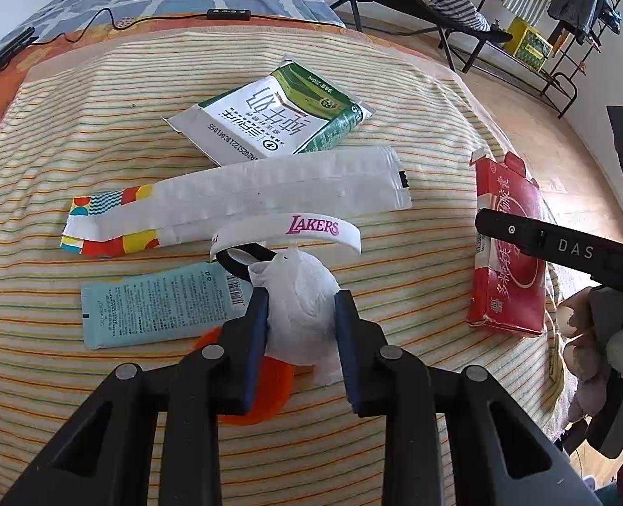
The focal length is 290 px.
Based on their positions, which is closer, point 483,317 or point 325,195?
point 325,195

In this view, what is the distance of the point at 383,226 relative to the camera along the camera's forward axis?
193 millimetres

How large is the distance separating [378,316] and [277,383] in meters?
0.075

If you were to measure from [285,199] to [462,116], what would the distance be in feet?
1.029

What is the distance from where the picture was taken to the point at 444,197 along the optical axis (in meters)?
0.224

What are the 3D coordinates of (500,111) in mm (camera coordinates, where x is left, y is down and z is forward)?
(-1023, -715, 1153)

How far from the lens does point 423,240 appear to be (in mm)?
198

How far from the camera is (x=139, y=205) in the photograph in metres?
0.135

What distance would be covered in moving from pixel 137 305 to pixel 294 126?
0.469 ft

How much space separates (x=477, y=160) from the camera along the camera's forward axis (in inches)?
8.22

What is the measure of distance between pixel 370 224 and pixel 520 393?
0.620ft

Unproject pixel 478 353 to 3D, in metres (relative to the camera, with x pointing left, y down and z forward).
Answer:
(-0.118, 0.074, 0.171)

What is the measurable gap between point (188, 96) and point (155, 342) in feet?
0.625

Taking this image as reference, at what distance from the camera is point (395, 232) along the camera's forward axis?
7.61 inches

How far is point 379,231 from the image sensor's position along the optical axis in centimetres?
19.0

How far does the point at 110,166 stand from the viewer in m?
0.155

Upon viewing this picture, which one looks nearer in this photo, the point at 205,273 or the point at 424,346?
the point at 205,273

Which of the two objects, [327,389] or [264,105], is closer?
[327,389]

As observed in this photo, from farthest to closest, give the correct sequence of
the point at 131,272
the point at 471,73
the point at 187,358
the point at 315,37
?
the point at 471,73
the point at 315,37
the point at 131,272
the point at 187,358

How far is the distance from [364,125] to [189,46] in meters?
0.204

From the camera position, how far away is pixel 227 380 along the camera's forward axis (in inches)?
2.83

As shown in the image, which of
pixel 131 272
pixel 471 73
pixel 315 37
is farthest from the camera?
pixel 471 73

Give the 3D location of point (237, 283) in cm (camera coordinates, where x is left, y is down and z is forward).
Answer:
(3.6, 1.5, 13.7)
